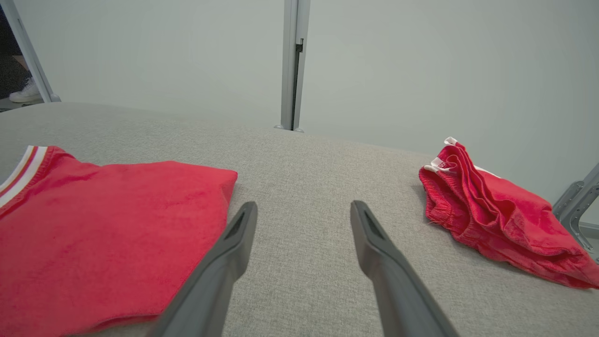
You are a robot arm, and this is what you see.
Prompt: Depth of point column 185, row 242 from the viewer?
Response: 17.8 cm

Prompt: Who's closer to the camera, point column 83, row 196 or point column 531, row 132?
Response: point column 83, row 196

Prompt: Along the viewing direction, how far away is point column 391, row 315?
Response: 6.4 cm

Prompt: Distance of point column 391, row 315 relative to point column 173, row 75?
Response: 94.6 cm

Prompt: How far does point column 173, row 75 lie from the point of view of this shot?
Response: 77.8 cm

Prompt: From where this photo was taken, how far away is point column 200, row 53?
Response: 72.1 cm

Prompt: Checking: how far is point column 512, row 220 from my camera right now?
Response: 19.6 cm

